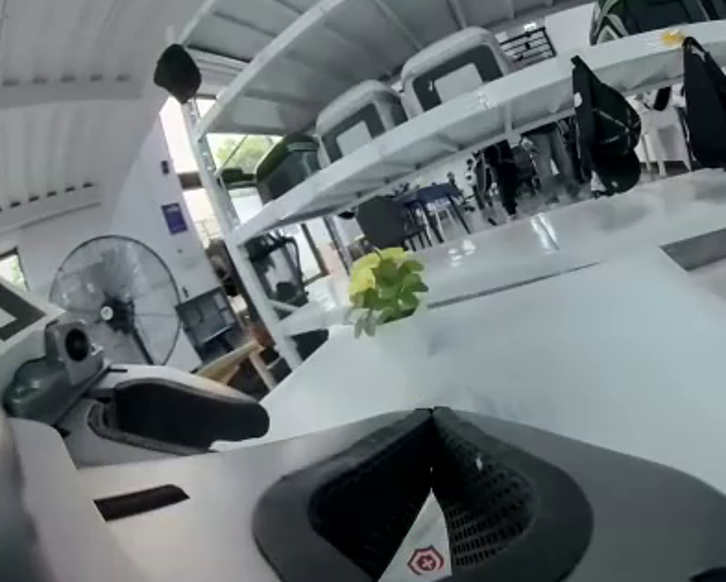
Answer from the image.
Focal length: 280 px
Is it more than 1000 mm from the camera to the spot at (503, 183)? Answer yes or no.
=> Yes.
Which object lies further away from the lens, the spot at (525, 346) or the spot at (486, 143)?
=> The spot at (486, 143).
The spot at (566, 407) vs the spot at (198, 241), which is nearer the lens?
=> The spot at (566, 407).
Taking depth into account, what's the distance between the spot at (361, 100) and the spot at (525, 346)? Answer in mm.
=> 807 mm.
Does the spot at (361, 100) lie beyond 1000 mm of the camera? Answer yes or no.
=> No.
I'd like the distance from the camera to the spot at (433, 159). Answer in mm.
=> 1075 mm.
